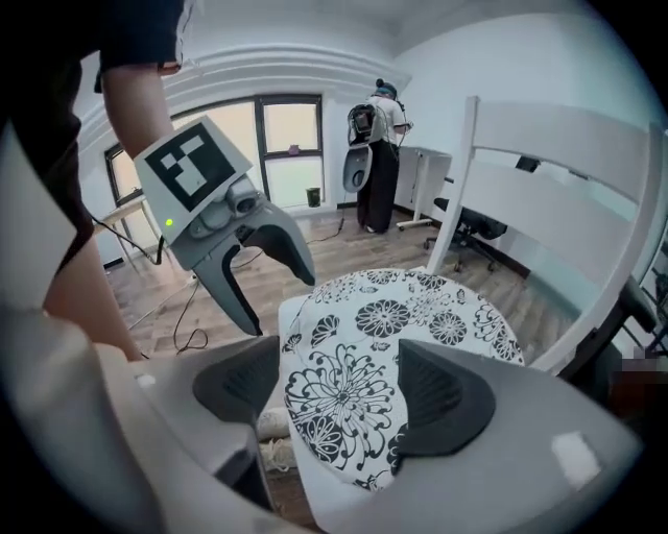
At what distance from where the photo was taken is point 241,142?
1.671 meters

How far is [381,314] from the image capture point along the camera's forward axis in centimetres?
29.2

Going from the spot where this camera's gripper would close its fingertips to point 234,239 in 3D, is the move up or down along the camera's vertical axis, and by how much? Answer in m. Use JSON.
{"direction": "up", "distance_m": 0.078}

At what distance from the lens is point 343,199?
2.478 m

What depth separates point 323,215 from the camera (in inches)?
89.20

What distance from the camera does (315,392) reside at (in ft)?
0.550

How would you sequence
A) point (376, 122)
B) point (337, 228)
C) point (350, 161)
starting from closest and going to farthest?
1. point (376, 122)
2. point (350, 161)
3. point (337, 228)

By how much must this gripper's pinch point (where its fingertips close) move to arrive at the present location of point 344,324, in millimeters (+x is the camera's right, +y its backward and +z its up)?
(20, -167, -56)

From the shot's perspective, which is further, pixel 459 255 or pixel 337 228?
pixel 337 228

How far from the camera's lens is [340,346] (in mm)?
220

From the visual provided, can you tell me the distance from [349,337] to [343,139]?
2.598 meters

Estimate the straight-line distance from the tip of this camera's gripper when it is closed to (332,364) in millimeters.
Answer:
125

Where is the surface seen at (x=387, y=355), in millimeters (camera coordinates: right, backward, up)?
(79, -223, -143)

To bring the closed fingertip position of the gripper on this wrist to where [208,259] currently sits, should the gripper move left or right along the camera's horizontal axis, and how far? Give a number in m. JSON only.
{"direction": "left", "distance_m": 0.110}

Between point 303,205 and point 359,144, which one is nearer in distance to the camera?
point 359,144

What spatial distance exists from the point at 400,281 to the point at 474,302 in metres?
0.176

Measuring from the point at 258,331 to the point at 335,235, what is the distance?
1.585 meters

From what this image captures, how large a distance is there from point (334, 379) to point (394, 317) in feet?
0.528

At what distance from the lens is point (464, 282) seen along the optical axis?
0.997m

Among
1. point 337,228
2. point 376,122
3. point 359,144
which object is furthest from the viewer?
point 337,228

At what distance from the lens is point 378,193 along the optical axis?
4.834 ft

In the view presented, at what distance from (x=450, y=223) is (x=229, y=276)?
0.427 meters

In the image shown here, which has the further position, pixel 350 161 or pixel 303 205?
pixel 303 205

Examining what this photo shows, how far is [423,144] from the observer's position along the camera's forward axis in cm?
158.1

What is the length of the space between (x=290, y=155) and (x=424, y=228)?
216.0 cm

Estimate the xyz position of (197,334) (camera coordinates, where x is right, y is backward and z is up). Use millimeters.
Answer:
(-803, -681, -399)

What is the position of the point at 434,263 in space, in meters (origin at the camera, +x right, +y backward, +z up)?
(0.261, -0.384, 0.004)
